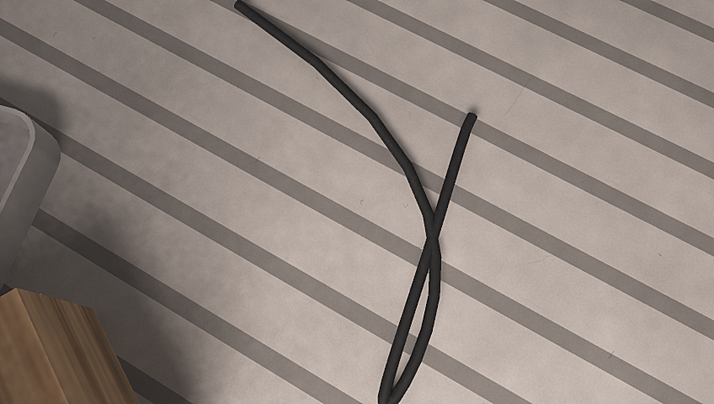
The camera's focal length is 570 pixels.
Tell me which of the point at (6,376) and the point at (257,14) sits nearer to the lens. Answer: The point at (6,376).
How far is the point at (469,262) from me, looking through this camera, in millimeters? Roughly is fine. Answer: 266 mm.
How far is the point at (228,274) from where the picture was taken, in millimeters? Roughly is fine. Answer: 264 mm.
Camera distance of the point at (98,337), in millimeters? Roughly is fine. Answer: 247 mm.
distance camera the point at (76,340)
(Unit: millimeters) Roughly is fine. Answer: 223 mm.
What is the depth value of the point at (308,58), in millimeters? Roughly is fine. Answer: 292 mm.
Not the pixel distance, the real one: how far is the point at (98,337) from the point at (469,262), in millimeters? Roughly is fine. Answer: 167 mm.
